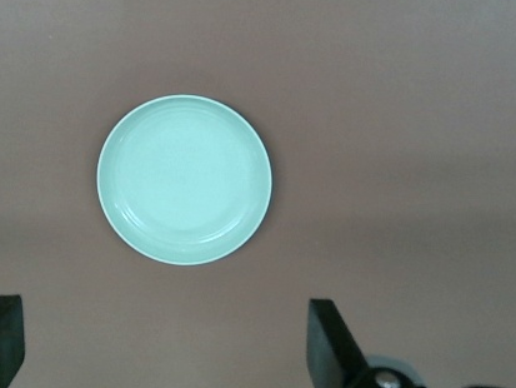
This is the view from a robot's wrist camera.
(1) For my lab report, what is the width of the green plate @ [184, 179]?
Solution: 20.0 centimetres
